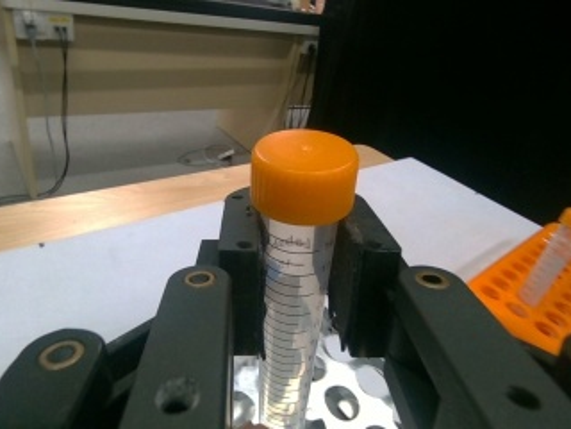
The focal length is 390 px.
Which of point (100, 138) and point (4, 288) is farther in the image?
point (100, 138)

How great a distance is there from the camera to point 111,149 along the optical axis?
1.898 meters

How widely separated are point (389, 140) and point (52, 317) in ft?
4.482

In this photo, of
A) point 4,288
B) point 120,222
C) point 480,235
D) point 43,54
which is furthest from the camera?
point 43,54

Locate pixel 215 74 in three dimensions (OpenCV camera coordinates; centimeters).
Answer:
(-30.8, -60.8, 165.8)

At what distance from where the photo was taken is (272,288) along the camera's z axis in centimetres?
9.8

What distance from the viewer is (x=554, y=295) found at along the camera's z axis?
0.354 metres

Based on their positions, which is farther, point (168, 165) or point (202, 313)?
point (168, 165)

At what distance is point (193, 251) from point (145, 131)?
1995 mm

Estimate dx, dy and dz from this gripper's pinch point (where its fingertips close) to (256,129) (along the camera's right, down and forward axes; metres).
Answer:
(-0.164, -0.462, 1.986)

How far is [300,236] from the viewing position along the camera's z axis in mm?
89

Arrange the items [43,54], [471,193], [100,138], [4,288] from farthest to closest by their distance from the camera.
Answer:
[100,138] → [43,54] → [471,193] → [4,288]

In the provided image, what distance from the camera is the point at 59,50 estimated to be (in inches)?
48.56

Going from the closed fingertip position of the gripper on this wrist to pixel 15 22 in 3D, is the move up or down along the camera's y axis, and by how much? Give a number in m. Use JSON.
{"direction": "up", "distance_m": 0.594}

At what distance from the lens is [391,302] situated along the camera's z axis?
0.081 m

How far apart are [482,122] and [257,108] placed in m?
1.048

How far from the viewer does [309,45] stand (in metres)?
1.825

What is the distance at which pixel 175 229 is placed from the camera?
0.390 meters

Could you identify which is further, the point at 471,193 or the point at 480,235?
the point at 471,193

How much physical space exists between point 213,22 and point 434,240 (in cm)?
133.6

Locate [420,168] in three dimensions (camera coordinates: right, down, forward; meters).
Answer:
(0.222, -0.076, 0.667)

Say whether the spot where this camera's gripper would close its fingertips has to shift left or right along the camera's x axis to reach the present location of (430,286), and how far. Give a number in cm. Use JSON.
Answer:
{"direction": "right", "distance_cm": 2.7}

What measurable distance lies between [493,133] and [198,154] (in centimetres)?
138.4

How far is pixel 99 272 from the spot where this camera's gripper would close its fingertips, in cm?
26.5

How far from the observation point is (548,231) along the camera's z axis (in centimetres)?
46.2

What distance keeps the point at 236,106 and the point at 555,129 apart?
1246 millimetres

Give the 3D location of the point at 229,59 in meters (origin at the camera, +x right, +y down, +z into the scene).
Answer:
(-0.245, -0.666, 1.654)
